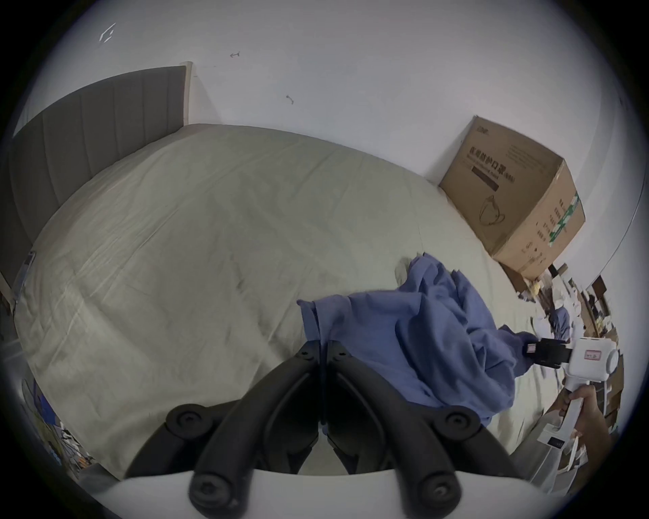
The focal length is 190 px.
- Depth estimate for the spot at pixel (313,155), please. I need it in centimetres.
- approximately 61.1 centimetres
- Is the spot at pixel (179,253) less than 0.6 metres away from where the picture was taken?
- yes
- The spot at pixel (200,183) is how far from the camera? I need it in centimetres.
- approximately 34.9 centimetres
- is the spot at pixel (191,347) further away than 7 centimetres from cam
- yes
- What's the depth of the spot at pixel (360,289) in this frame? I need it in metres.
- approximately 0.279 metres
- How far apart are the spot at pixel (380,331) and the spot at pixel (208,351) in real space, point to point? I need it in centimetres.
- approximately 20.4 centimetres
